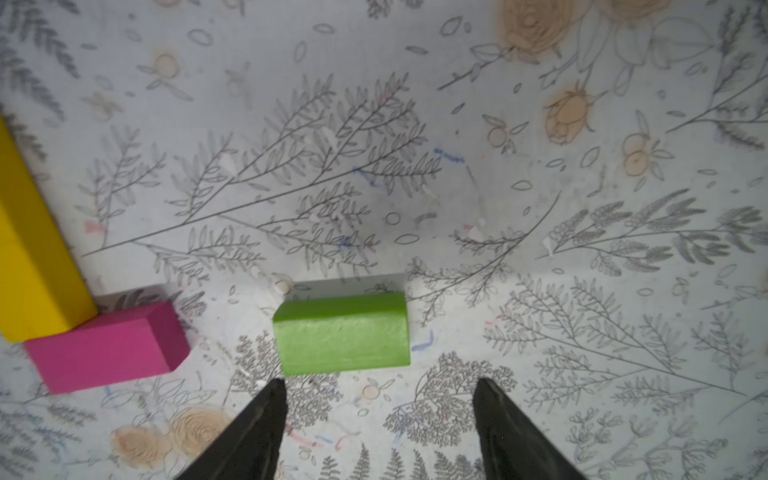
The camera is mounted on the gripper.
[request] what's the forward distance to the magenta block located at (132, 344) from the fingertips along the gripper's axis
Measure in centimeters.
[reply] 2.5 centimeters
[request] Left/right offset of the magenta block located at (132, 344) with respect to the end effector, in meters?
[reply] left 0.113 meters
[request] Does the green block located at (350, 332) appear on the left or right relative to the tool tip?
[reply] left
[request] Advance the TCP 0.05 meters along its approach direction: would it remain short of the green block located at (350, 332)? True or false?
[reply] false
